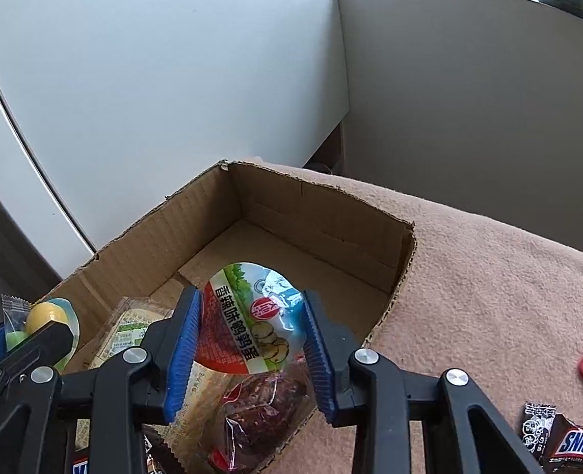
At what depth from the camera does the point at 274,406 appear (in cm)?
13.1

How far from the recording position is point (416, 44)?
50.0 cm

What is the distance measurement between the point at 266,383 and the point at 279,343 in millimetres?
47

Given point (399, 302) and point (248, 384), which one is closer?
point (248, 384)

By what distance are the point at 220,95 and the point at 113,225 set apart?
18.6 centimetres

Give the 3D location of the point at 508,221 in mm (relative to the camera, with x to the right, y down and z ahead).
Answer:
(543, -27, 643)

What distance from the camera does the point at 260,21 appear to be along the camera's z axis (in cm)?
33.6

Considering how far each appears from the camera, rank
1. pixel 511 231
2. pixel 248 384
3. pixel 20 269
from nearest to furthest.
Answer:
pixel 248 384, pixel 511 231, pixel 20 269

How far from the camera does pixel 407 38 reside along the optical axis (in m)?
0.500

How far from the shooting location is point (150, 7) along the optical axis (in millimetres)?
203

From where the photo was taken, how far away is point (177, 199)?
221 millimetres

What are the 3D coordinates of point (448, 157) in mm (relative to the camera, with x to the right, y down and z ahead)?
(361, -171, 635)

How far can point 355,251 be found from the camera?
0.212 metres

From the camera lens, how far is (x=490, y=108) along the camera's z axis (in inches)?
19.98

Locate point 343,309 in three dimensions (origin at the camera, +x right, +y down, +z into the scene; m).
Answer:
(0.036, 0.049, 0.207)

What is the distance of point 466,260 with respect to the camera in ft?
0.719

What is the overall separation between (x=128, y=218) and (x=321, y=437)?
0.792 feet

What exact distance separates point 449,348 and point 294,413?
110mm

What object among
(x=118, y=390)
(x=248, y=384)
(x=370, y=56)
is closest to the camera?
(x=118, y=390)

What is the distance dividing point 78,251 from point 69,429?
20.5 cm

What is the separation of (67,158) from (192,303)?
18.2cm

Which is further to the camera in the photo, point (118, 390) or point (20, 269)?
point (20, 269)

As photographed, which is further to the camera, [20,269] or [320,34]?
[320,34]
